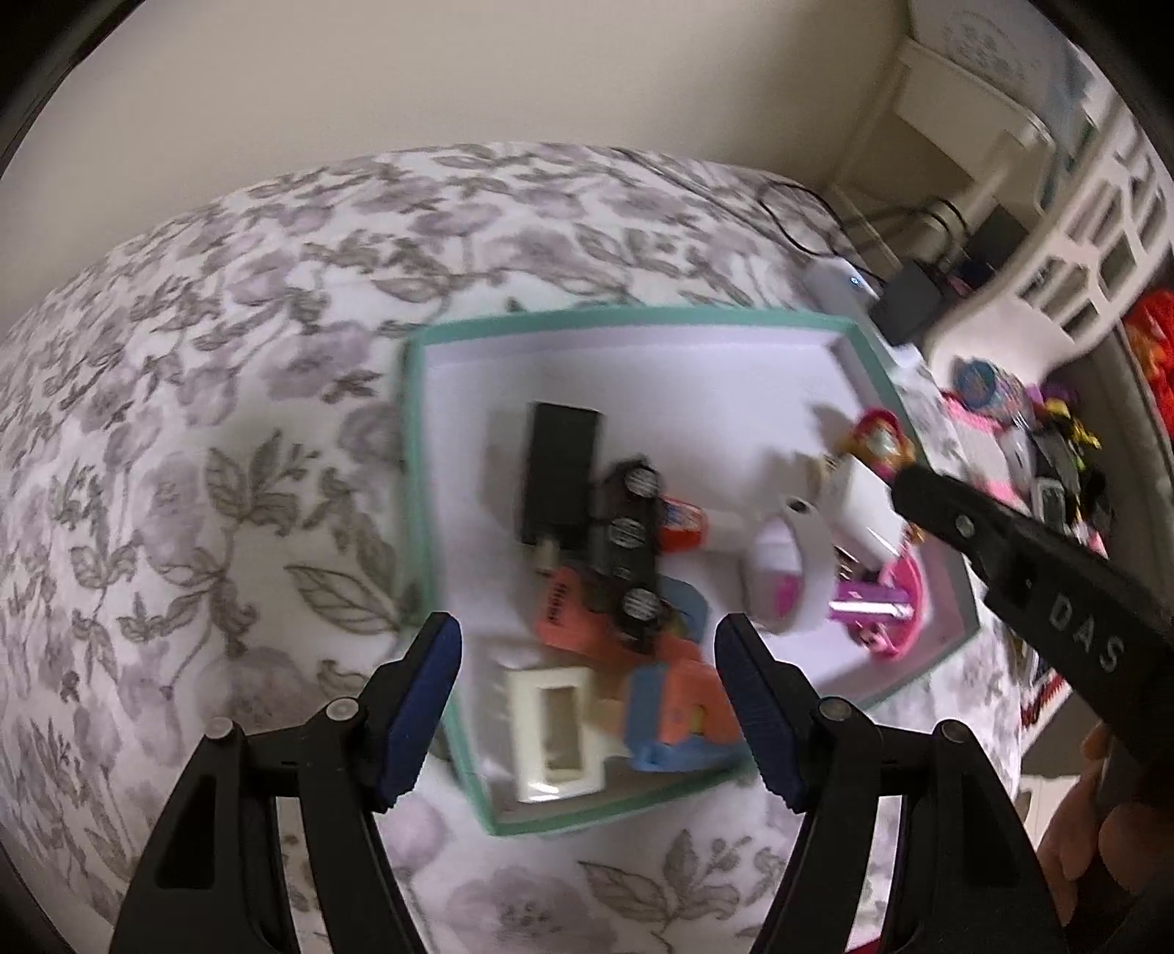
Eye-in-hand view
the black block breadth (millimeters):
27
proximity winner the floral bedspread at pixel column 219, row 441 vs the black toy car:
black toy car
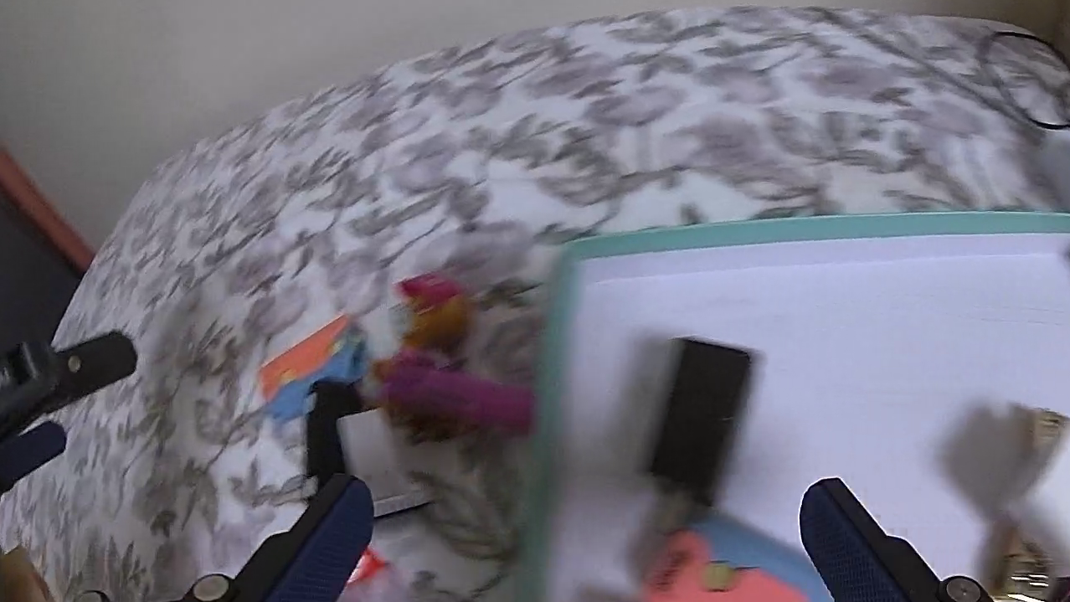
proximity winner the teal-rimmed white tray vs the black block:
black block
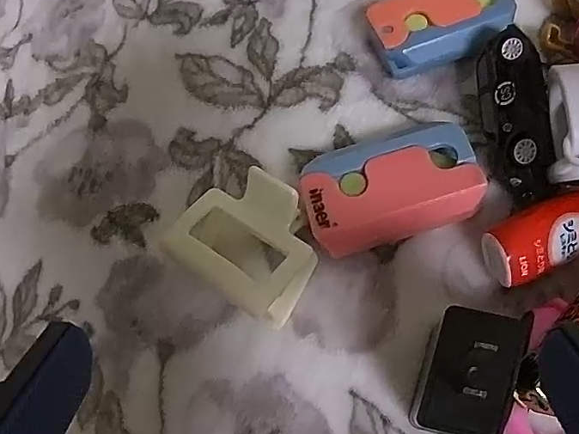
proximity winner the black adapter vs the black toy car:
black adapter
